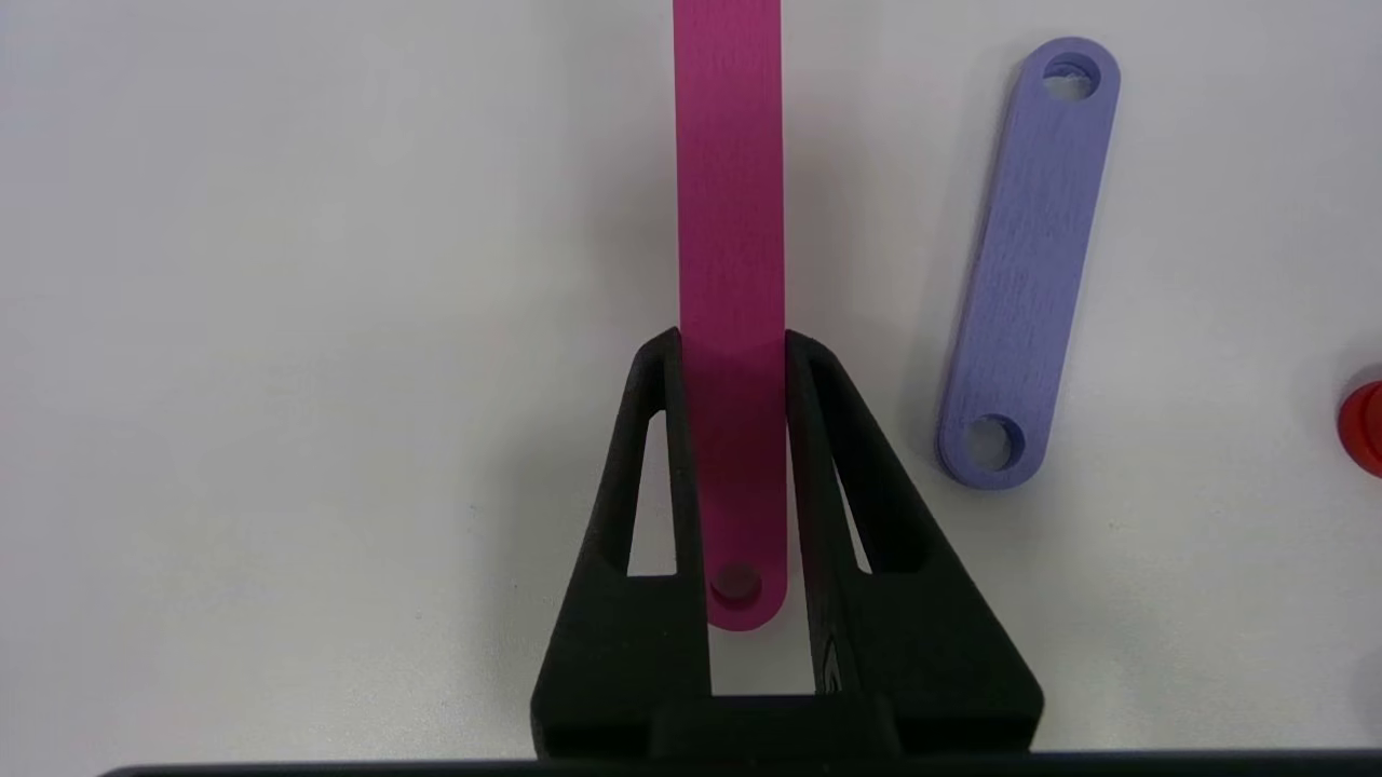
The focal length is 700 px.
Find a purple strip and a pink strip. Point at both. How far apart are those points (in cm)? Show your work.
Purple strip: at (1025, 270), depth ≈ 12.9 cm
Pink strip: at (729, 195), depth ≈ 11.1 cm
Offset in the image plane ≈ 5.7 cm
Depth offset = 12.9 - 11.1 = 1.8 cm
Total distance = √(offset in the image plane² + depth offset²) = √(5.7² + 1.8²) = 6.0 cm
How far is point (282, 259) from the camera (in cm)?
15.9
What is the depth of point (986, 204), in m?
0.139
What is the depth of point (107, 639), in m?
0.148
